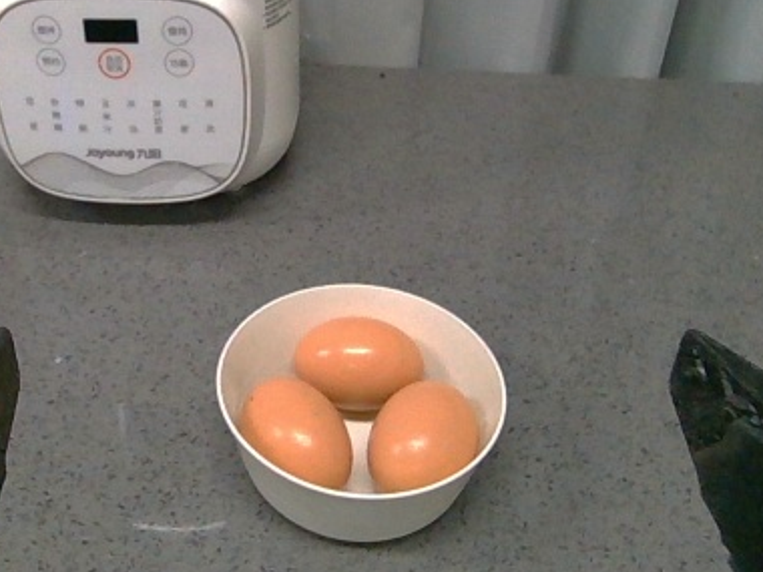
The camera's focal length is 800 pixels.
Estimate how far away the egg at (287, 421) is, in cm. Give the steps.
Physical span ≈ 4.8 cm
Endpoints: (250, 397), (350, 464)
Span in pixels = √((350 - 250)² + (464 - 397)²) = 120 px
Distance from the camera = focal length × physical span / span in pixels = 800 × 4.8 / 120 = 32.0 cm
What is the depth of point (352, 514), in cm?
29.4
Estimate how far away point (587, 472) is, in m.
0.34
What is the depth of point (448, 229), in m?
0.50
